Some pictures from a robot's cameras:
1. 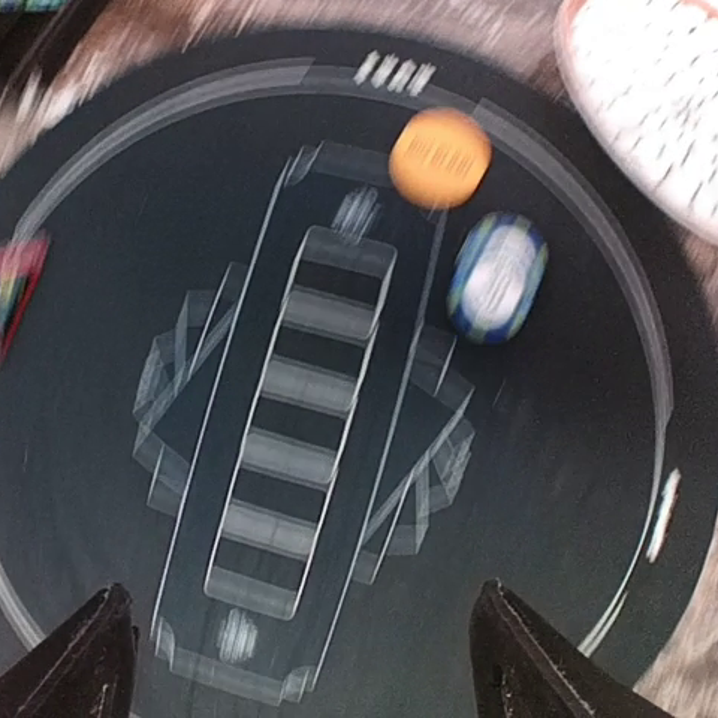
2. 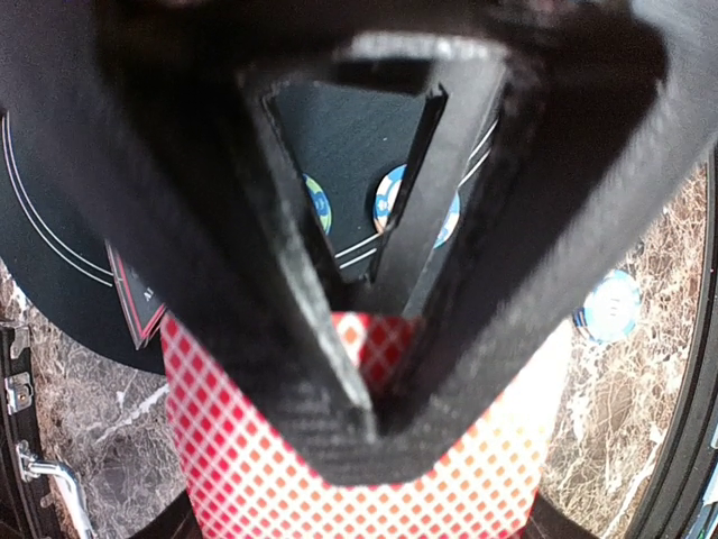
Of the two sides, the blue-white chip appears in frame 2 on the right.
